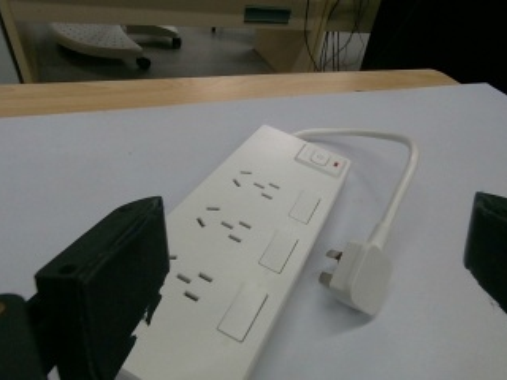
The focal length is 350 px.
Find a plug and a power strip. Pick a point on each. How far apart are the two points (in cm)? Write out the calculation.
Plug: pixel (358, 281), depth ≈ 19.0 cm
Power strip: pixel (244, 225), depth ≈ 21.3 cm
Difference across the image ≈ 7.1 cm
Depth difference = 21.3 − 19.0 = 2.3 cm
Distance = √(difference across the image² + depth difference²) = √(7.1² + 2.3²) = 7.5 cm
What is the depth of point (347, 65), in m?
1.753
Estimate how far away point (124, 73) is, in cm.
161.4
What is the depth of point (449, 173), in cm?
35.4
